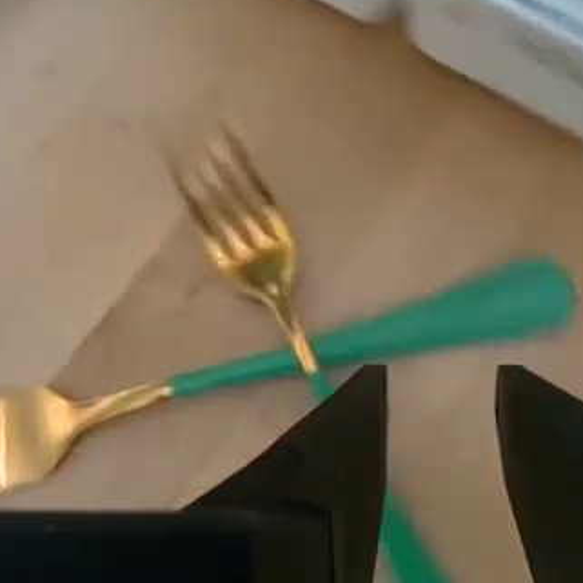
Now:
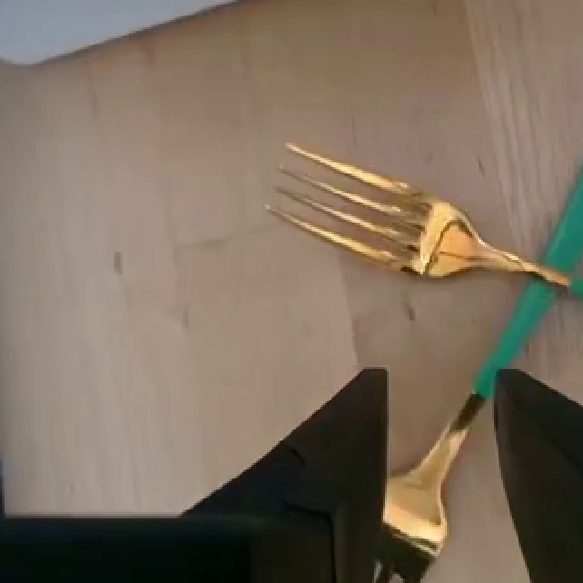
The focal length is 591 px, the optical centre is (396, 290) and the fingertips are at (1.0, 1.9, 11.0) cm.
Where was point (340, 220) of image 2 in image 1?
[202, 180]
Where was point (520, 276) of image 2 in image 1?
[289, 337]
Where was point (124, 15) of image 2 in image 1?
out of view
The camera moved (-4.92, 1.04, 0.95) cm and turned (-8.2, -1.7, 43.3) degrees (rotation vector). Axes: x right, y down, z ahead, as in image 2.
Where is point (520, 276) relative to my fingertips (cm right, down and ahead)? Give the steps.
Same point in image 1: (289, 337)
Lens distortion: small
With the camera's turn undone = (289, 337) rotated by (8.2, 1.7, -43.3) degrees = (337, 314)
Parallax in x = 337 − 520 = -183 px
Pixels from centre = 337 − 396 = -59 px
Depth = (focal length × move right − pixels from centre × move ahead) ÷ parallax = (591 × (-4.92) − (-59) × 0.95) ÷ (-183) = (-2907.72 − (-56.05)) ÷ (-183) = -2851.67 ÷ (-183) = 15.6 cm
Right of the camera = (x − centre x) × depth ÷ focal length = (520 − 396) × 15.6 ÷ 591 = 3.3 cm
Down from the camera = (y − centre y) × depth ÷ focal length = (276 − 290) × 15.6 ÷ 591 = -0.4 cm
Offset = (right, down, depth) − fingertips = (3.3, -0.4, 15.6) − (1.0, 1.9, 11.0) = (2.3, -2.3, 4.6) cm
Between the fingers? no
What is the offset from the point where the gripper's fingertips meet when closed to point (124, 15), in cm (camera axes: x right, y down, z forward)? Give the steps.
Same point in image 1: out of view, so can't triangulate
Depth ≈ 16.2 cm
Right of the camera ≈ -7.6 cm
Down from the camera ≈ -7.6 cm
Offset = (right, down, depth) − fingertips = (-7.6, -7.6, 16.2) − (1.0, 1.9, 11.0) = (-8.6, -9.5, 5.2) cm
Between the fingers? no
